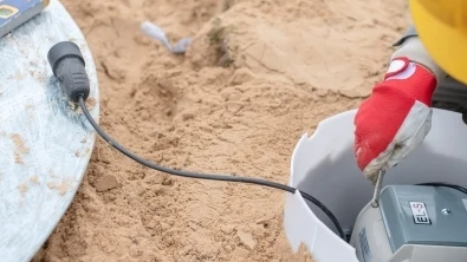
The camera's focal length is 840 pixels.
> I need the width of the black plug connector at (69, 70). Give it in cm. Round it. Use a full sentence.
A gripper closing on the black plug connector at (69, 70) needs an opening of about 5 centimetres.
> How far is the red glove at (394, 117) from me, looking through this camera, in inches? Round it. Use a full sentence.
The estimated depth of the red glove at (394, 117) from the camera is 45 inches.
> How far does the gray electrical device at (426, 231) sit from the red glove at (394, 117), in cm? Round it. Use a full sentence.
From the red glove at (394, 117) to the gray electrical device at (426, 231) it is 16 centimetres.
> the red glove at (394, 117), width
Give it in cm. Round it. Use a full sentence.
The red glove at (394, 117) is approximately 10 centimetres in width.
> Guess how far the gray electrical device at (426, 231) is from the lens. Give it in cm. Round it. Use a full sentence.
From where the picture was taken, the gray electrical device at (426, 231) is about 115 centimetres away.
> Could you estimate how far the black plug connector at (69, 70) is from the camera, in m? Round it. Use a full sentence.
Measured from the camera, the black plug connector at (69, 70) is 1.20 metres away.
